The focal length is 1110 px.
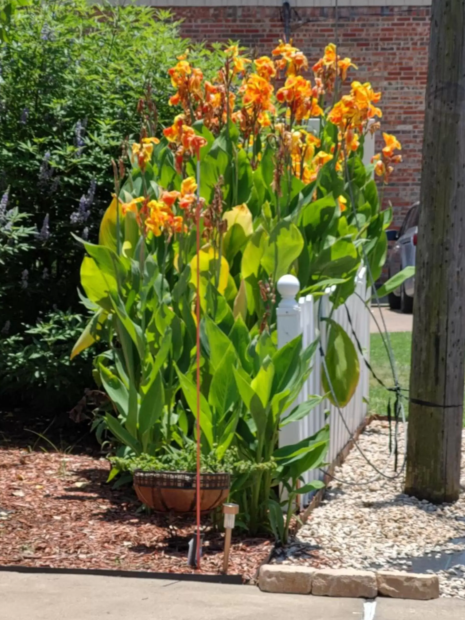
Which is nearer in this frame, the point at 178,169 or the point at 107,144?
the point at 178,169

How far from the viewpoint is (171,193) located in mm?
4927

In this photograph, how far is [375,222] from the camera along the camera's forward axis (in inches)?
243

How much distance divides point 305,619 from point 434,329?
6.55ft

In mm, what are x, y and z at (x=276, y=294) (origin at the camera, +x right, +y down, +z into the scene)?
(207, -73, 5259)

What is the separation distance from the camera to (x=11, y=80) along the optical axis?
23.2 feet

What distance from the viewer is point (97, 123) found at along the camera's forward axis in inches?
274

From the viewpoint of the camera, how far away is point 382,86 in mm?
20227

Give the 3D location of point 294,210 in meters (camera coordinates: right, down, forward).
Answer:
(0.31, -0.49, 5.47)

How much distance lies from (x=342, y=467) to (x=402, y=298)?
407 inches

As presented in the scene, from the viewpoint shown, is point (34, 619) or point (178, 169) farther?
point (178, 169)

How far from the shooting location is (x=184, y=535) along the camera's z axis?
4710 mm

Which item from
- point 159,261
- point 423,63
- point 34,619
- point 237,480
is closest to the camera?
point 34,619

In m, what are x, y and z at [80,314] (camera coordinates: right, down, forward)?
(-0.94, 0.02, 6.86)

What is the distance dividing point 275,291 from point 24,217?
7.16 ft

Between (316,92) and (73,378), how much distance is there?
7.14 ft

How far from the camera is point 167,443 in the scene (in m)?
5.02

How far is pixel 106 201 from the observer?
272 inches

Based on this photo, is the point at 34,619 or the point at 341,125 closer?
the point at 34,619

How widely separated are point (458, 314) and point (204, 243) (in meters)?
1.28

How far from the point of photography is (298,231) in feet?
16.6

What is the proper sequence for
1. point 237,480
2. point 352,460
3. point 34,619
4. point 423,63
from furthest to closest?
1. point 423,63
2. point 352,460
3. point 237,480
4. point 34,619

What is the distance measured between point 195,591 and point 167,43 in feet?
14.1
